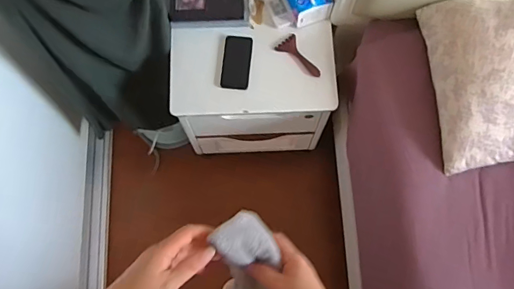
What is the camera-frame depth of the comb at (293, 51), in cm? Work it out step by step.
Edge pixels: (288, 35), (318, 77)
Physical span across the line of sight ≈ 13.9 cm
Span in pixels = √((318 − 288)² + (77 − 35)²) = 52 px
Focal length ≈ 400 px
Depth = focal length × physical span / span in pixels = 400 × 13.9 / 52 = 106.9 cm
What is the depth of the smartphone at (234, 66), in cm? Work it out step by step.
Edge pixels: (239, 36), (233, 89)
Physical span across the line of sight ≈ 14.4 cm
Span in pixels = √((239 − 233)² + (89 − 36)²) = 53 px
Depth = focal length × physical span / span in pixels = 400 × 14.4 / 53 = 108.7 cm
